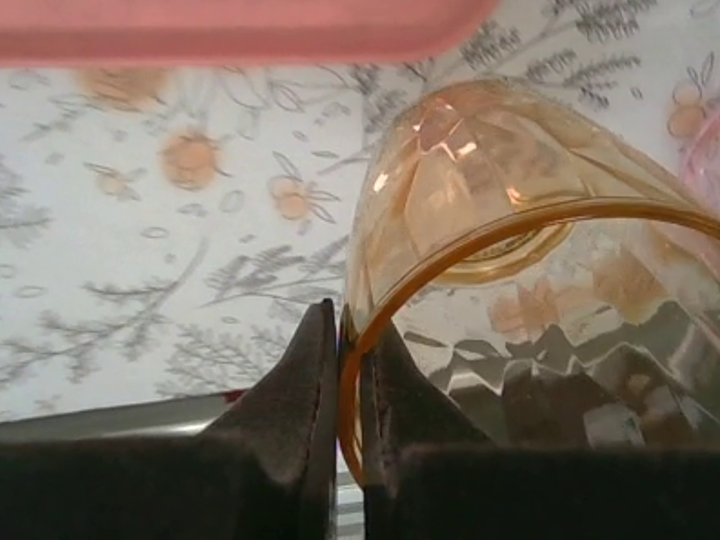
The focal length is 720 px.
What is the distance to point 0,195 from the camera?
24.9cm

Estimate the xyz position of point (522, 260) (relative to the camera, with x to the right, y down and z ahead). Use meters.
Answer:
(0.046, -0.003, 0.202)

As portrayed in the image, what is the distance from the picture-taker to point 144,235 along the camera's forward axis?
0.259 m

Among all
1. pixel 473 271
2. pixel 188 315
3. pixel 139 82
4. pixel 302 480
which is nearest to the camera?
pixel 302 480

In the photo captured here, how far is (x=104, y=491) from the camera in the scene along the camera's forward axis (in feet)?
0.113

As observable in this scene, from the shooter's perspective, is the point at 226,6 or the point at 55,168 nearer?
the point at 226,6

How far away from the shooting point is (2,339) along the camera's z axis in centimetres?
28.0

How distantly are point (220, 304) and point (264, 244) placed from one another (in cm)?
3.1

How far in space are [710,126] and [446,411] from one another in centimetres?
19.4

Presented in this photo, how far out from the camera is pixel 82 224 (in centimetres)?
25.6

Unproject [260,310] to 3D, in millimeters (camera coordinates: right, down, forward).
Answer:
(-38, 15, 276)

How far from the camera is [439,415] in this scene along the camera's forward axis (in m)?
0.090

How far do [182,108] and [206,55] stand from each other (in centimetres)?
2.3

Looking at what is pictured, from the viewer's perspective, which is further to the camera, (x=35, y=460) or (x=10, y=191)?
(x=10, y=191)

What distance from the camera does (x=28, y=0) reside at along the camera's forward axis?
0.701 ft

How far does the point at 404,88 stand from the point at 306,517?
0.618ft

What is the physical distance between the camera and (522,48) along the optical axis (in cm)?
22.8
